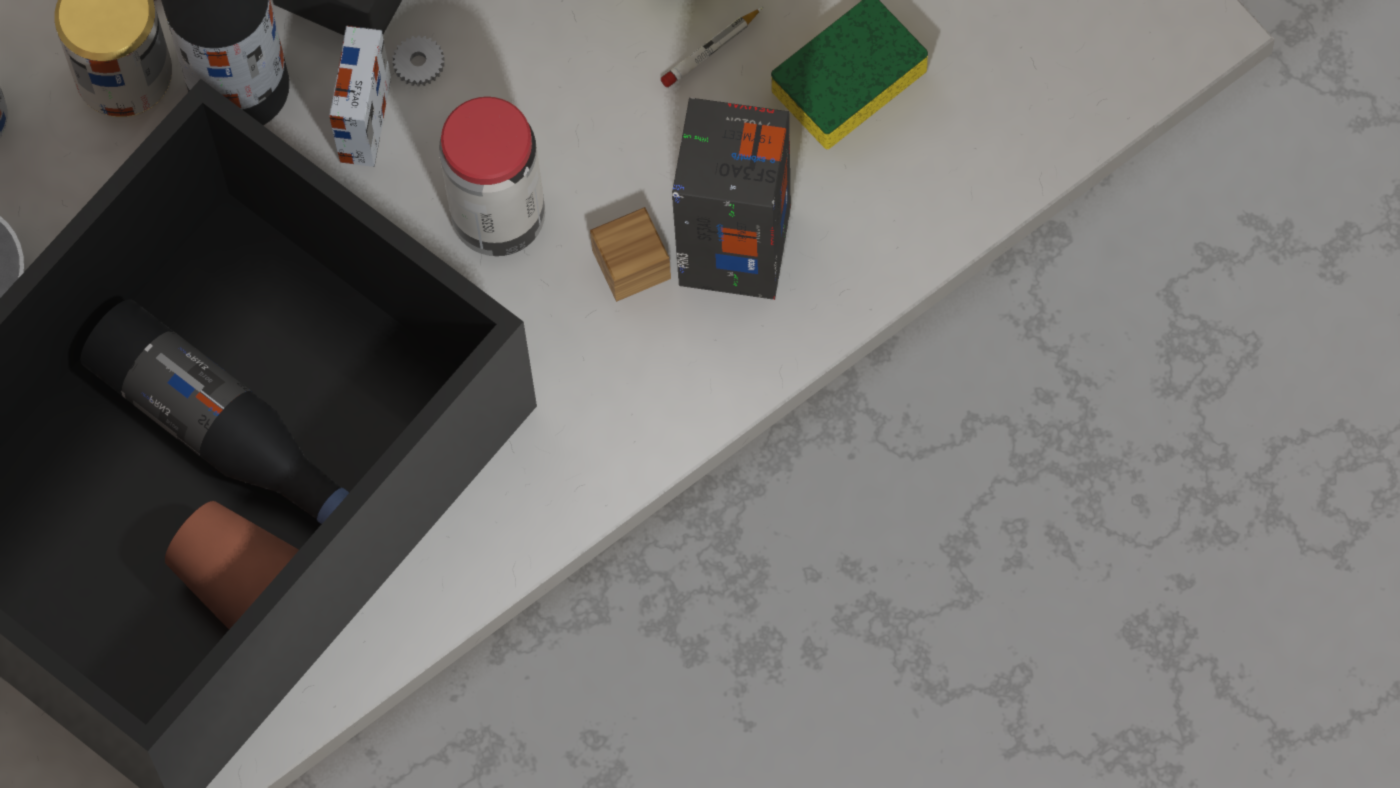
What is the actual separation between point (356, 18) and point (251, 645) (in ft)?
1.756

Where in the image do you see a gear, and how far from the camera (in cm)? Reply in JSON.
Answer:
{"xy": [424, 70], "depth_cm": 369.2}

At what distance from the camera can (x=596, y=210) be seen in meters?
3.656

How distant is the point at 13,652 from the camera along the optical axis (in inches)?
133.86

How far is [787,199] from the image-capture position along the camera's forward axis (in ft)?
11.821

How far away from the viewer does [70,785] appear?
11.515 ft

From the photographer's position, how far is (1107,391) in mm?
4323

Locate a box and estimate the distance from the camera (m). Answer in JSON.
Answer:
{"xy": [360, 96], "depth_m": 3.598}

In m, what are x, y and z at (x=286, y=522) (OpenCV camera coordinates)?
(-0.300, 0.093, 3.573)

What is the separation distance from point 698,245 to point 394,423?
0.856ft

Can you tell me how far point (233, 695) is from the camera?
3.423 metres

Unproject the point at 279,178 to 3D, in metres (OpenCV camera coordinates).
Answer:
(-0.302, -0.155, 3.531)

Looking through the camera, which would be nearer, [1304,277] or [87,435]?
[87,435]

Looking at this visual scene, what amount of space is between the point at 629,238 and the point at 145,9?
1.286 feet

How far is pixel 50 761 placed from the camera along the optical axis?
3516mm

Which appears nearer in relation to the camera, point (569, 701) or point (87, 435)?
point (87, 435)

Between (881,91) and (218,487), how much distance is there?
1.871ft

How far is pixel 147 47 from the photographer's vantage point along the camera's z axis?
11.844 feet
